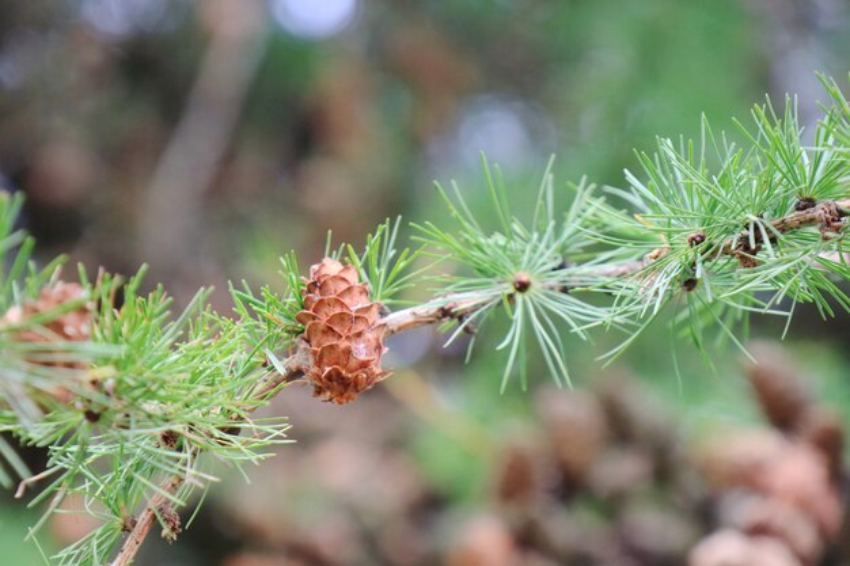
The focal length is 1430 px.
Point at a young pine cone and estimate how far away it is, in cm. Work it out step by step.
Pixel: (341, 333)
Edge pixels: (331, 259), (349, 401)
Size in pixels = √((349 - 331)² + (401 - 259)²) = 143 px
Real size ≈ 2.9 cm
Depth = focal length · real size / size in pixels = 1430 · 2.9 / 143 = 29.0 cm
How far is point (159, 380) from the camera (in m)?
0.27
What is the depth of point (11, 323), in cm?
24.7
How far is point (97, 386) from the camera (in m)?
0.26
